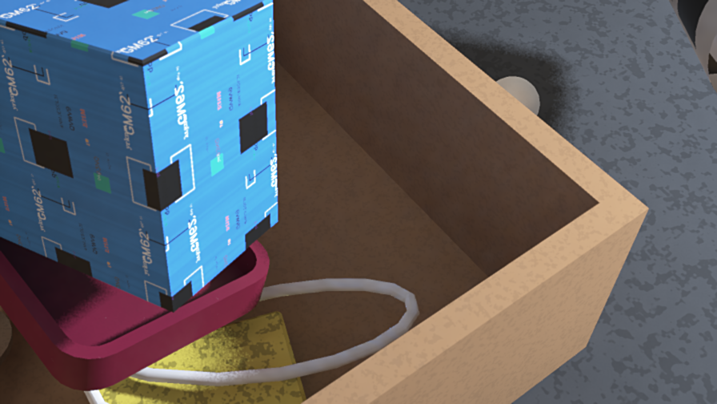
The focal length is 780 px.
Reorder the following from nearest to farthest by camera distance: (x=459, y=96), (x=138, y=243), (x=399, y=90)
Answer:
1. (x=138, y=243)
2. (x=459, y=96)
3. (x=399, y=90)

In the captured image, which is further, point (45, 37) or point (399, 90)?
point (399, 90)

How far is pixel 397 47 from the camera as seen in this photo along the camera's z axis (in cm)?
39.5

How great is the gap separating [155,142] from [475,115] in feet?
0.55

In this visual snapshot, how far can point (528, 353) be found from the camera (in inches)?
13.78

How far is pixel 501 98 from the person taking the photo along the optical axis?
35.6cm

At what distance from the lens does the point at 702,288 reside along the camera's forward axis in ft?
1.42

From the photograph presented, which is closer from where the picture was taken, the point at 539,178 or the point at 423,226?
the point at 539,178

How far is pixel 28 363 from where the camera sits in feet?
1.33

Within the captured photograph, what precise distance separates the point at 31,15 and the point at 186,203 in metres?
0.08

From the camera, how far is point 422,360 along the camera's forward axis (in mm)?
276

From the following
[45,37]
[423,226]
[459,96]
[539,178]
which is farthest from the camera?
[423,226]

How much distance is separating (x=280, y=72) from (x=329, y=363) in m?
0.25

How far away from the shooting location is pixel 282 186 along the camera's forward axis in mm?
477

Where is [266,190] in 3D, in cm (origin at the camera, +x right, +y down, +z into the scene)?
(-3.8, -0.5, 32.1)

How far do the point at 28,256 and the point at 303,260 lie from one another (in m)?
0.15

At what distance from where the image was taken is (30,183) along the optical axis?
0.958 feet

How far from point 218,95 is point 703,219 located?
31.9cm

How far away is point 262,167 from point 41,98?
3.44 inches

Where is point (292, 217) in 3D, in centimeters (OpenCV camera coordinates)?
(-3.9, 0.9, 46.2)

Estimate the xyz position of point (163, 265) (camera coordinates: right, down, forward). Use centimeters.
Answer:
(-6.9, 2.3, 27.6)

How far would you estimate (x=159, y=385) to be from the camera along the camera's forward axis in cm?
37.1

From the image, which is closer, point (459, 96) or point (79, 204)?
point (79, 204)
